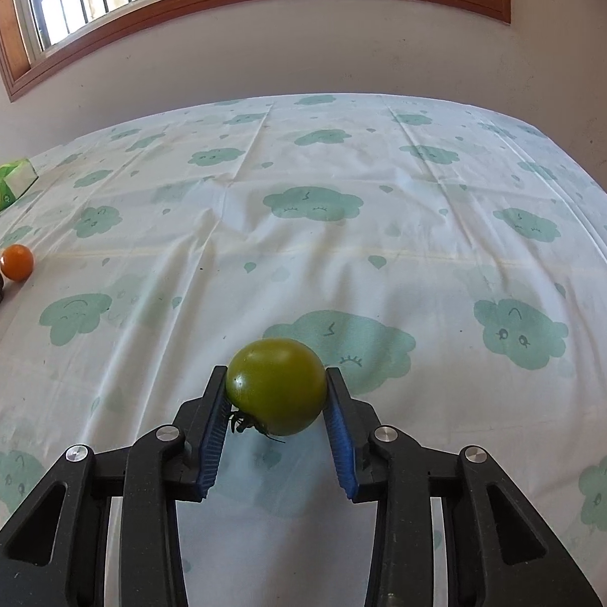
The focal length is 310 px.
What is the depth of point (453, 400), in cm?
11.8
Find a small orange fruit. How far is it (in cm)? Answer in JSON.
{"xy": [16, 259], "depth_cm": 20.6}
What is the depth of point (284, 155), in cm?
28.8
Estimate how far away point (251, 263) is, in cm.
18.9
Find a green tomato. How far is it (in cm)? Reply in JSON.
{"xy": [274, 377], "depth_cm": 9.6}
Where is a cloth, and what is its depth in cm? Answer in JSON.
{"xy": [478, 293], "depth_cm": 15.3}
